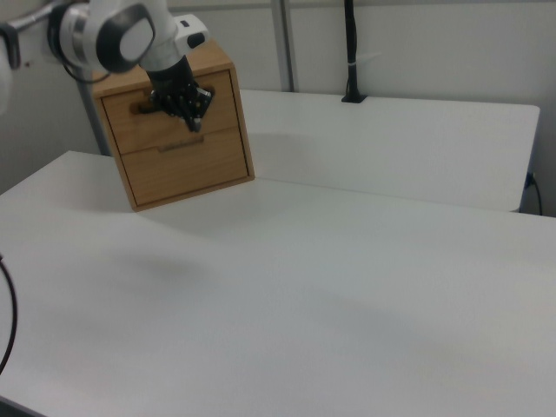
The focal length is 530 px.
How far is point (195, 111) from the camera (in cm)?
101.1
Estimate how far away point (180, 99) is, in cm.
96.7
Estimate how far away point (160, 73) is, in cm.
90.3
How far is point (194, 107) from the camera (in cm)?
101.8
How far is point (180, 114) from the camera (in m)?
1.014
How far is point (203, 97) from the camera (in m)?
0.971
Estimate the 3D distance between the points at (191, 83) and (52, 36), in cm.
24.6
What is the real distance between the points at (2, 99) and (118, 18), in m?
0.218
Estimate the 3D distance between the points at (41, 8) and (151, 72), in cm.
19.3
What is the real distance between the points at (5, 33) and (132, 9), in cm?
17.5
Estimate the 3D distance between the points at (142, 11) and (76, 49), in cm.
11.0
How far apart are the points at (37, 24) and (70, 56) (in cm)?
6.3
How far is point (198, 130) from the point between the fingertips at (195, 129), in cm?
1.3
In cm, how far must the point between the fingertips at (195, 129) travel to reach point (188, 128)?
1.8
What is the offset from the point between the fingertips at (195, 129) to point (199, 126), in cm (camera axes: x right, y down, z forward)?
1.0, -0.2, -1.9
